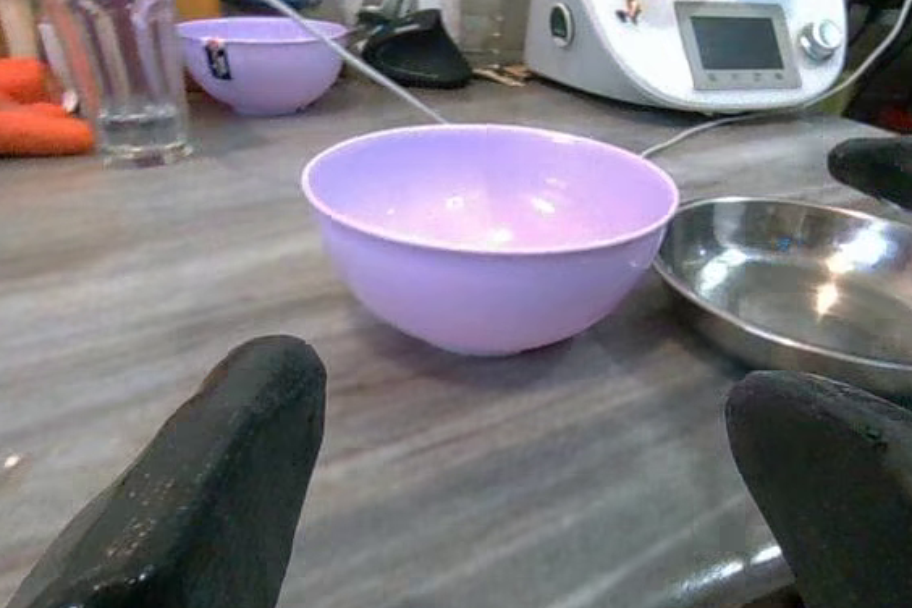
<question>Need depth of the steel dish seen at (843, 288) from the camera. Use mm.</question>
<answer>299</answer>
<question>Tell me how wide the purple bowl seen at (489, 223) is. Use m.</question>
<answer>0.115</answer>
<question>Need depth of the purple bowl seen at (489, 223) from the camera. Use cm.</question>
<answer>30.7</answer>
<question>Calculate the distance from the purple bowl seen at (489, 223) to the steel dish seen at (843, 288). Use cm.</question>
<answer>16.6</answer>
